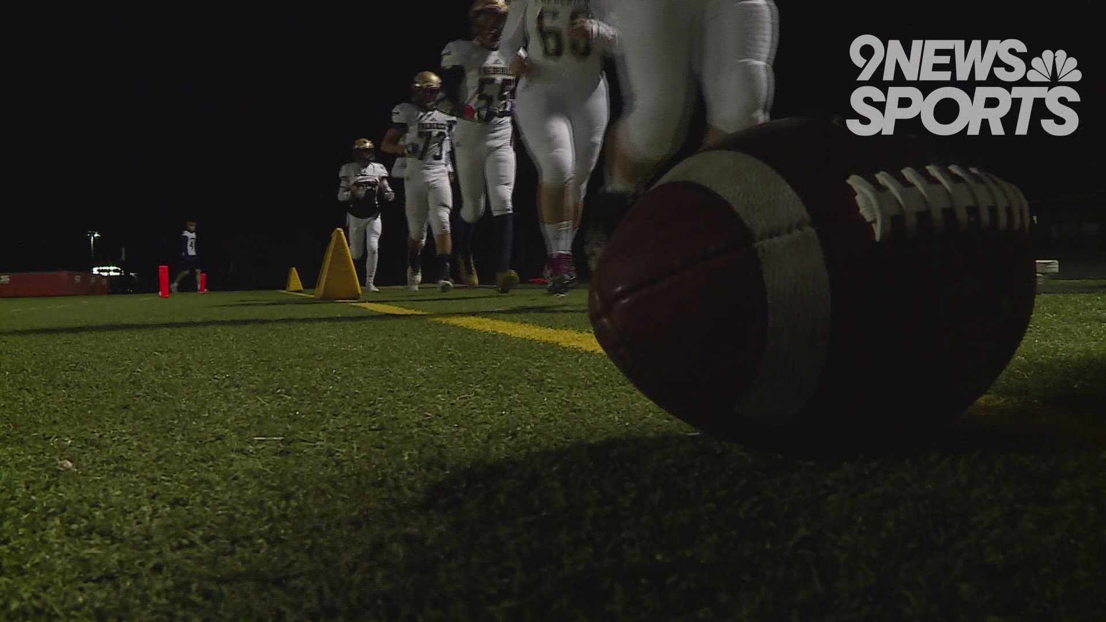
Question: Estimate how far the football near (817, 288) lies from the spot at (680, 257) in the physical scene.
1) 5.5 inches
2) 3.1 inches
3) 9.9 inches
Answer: 2

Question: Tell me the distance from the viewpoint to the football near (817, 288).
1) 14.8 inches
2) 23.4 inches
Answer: 2

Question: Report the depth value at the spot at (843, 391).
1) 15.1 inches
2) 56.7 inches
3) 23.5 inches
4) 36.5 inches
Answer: 3

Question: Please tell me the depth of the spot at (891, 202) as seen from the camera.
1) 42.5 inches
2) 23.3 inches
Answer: 2

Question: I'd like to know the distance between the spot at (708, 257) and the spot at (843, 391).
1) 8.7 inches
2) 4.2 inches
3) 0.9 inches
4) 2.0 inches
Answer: 2

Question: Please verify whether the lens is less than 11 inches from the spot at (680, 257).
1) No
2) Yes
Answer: 1

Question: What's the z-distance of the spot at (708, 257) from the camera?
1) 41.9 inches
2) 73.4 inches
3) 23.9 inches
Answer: 3

